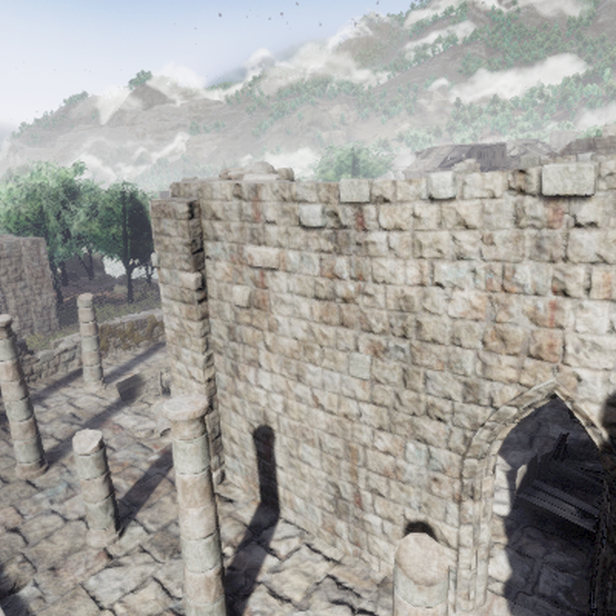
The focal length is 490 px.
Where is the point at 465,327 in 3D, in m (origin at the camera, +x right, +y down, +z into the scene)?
(2.19, 0.24, 7.03)

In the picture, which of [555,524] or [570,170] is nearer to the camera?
[570,170]

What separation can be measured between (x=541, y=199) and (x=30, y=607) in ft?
33.3

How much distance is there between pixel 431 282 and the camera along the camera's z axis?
7199 mm

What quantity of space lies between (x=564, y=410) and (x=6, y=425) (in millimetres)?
16068

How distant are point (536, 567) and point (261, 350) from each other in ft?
20.2

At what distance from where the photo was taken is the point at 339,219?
794 cm

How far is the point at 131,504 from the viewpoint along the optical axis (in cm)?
1102

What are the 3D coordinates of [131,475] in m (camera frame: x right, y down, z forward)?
(-4.27, 3.98, 12.06)

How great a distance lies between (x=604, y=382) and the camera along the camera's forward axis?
6.10m

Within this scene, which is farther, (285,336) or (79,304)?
(79,304)

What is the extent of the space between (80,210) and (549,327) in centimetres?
3393

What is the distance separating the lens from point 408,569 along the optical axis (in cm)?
482

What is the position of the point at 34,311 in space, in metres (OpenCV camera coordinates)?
(-16.15, 0.16, 28.54)

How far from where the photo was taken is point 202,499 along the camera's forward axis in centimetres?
702

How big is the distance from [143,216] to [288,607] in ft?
101

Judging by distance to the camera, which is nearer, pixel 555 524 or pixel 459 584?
pixel 459 584

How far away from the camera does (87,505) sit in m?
9.66

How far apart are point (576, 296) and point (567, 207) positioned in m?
1.07

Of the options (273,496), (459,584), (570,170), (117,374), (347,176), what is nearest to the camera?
(570,170)

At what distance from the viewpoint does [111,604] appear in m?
8.59

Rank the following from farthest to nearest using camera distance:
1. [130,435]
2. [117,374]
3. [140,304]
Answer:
[140,304], [117,374], [130,435]

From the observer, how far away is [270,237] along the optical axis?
8959mm
